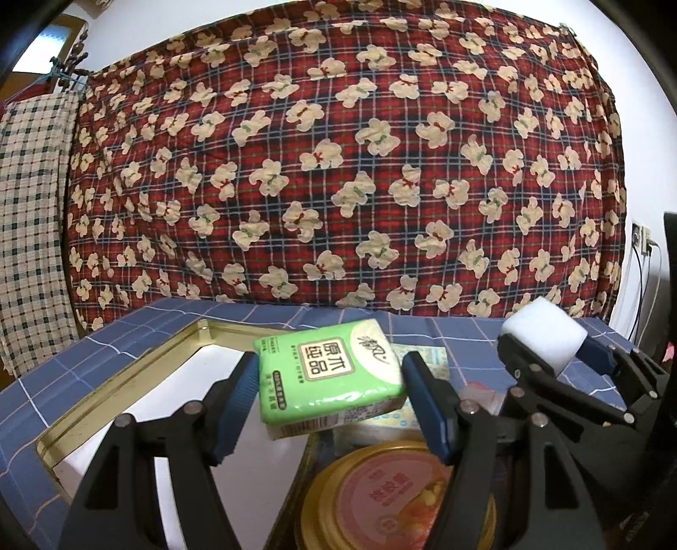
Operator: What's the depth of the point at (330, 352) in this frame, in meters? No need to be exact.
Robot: 0.12 m.
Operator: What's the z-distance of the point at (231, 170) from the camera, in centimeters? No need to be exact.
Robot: 43 cm.
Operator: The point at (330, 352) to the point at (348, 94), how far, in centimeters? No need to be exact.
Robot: 47 cm.
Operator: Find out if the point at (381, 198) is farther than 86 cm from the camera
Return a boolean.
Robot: False
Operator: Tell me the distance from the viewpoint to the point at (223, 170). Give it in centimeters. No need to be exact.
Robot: 43 cm.
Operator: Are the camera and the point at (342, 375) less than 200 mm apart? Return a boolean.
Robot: True
